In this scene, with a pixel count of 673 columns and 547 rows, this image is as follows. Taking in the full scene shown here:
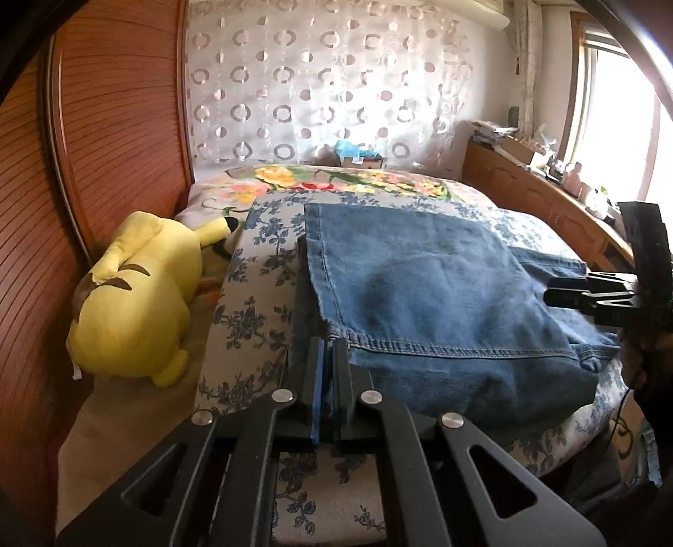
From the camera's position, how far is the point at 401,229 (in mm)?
256

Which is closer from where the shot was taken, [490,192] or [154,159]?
[154,159]

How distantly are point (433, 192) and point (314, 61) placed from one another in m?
1.32

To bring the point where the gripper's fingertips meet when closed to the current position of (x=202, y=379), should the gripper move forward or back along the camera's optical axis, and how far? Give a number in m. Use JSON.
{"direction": "forward", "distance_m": 0.048}

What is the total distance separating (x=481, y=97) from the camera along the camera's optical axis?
156.0 centimetres

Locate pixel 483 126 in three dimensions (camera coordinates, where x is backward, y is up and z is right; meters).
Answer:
(-1.640, 1.327, 1.293)

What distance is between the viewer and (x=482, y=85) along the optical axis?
1.48m

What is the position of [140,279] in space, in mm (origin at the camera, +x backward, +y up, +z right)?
(-344, 6, -312)

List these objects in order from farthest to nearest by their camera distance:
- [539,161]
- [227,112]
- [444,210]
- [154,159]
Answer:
1. [227,112]
2. [539,161]
3. [154,159]
4. [444,210]

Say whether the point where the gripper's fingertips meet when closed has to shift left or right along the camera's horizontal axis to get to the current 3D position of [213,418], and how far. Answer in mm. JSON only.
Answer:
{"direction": "left", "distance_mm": 34}

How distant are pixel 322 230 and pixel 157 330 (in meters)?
0.32

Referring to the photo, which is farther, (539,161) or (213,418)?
(539,161)

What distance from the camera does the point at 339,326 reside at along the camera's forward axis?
14.3 cm

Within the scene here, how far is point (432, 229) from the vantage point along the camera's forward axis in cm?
27.1

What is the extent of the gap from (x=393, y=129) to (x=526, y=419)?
216.8 cm

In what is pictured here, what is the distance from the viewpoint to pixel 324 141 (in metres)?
1.84

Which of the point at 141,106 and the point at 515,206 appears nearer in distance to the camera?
the point at 141,106

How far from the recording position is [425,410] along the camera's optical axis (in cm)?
13.0

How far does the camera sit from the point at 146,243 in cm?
39.4

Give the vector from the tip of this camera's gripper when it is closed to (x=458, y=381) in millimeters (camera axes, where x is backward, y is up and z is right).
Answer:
(-2, -23, 75)

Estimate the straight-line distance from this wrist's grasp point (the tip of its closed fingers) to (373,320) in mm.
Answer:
37

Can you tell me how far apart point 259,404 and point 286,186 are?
1141mm

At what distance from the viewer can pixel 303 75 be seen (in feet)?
4.79

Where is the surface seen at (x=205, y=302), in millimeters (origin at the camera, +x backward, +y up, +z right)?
(-501, -41, -263)

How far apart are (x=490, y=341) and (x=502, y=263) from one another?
146 mm

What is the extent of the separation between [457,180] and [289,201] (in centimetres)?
223.2

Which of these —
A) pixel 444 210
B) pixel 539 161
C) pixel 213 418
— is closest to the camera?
pixel 213 418
